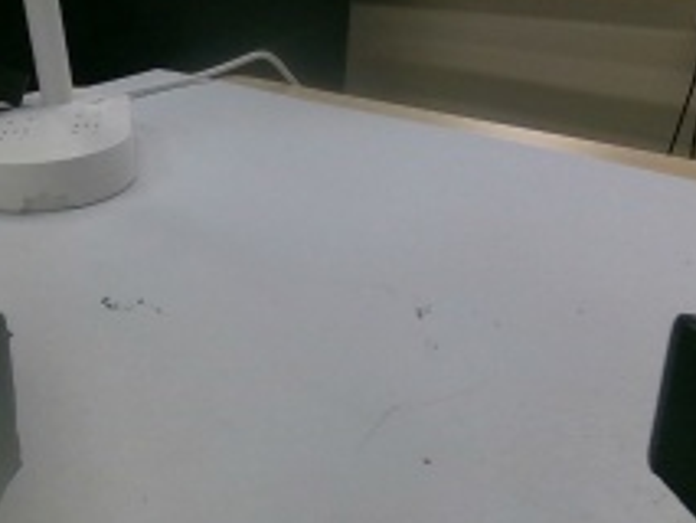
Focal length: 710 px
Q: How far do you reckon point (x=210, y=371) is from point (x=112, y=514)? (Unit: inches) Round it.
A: 3 inches
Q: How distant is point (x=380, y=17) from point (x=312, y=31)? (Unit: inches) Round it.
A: It comes to 13 inches.
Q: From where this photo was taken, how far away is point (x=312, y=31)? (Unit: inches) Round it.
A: Close to 59 inches.
